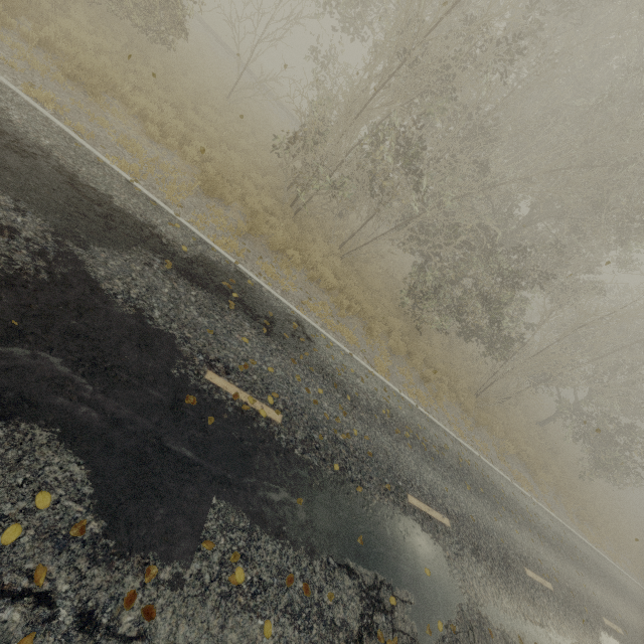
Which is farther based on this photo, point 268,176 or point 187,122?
point 268,176

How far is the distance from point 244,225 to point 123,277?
14.7 feet

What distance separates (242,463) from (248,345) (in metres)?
2.25

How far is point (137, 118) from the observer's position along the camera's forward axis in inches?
363

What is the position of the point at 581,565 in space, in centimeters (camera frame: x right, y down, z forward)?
(975, 914, 1212)

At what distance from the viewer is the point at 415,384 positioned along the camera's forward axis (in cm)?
1193

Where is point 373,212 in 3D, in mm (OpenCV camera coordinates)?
(2324, -4895, 14438)

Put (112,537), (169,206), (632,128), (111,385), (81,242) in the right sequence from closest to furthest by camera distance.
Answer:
1. (112,537)
2. (111,385)
3. (81,242)
4. (169,206)
5. (632,128)

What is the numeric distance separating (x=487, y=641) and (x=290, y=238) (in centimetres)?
1114

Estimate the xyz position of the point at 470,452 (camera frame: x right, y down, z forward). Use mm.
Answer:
(5200, 4565, 11281)

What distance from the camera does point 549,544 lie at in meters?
11.1

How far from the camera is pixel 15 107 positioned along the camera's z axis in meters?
5.71

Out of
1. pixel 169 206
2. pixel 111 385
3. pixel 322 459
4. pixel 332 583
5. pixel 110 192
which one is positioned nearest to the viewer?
pixel 111 385

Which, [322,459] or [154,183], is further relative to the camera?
[154,183]

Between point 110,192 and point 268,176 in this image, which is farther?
point 268,176

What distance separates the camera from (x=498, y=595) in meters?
7.05

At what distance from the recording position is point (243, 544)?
154 inches

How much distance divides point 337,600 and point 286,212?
11.2m

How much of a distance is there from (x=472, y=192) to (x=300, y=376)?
10157mm

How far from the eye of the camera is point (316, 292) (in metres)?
10.6

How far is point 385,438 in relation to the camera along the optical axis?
25.2 ft
